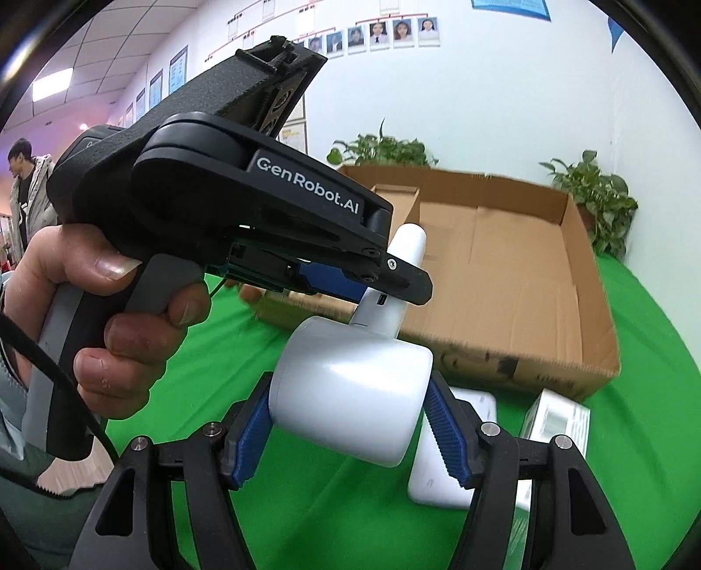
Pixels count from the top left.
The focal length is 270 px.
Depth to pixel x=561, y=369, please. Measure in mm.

It's roughly 173 millimetres from the lens.

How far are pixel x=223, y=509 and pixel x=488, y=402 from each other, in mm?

That's roughly 217 millimetres.

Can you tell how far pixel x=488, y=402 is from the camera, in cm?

About 20 centimetres.

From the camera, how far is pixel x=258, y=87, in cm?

I'd say 7 centimetres.

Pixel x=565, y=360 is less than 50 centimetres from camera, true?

yes

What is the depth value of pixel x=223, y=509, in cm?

4 centimetres, roughly.

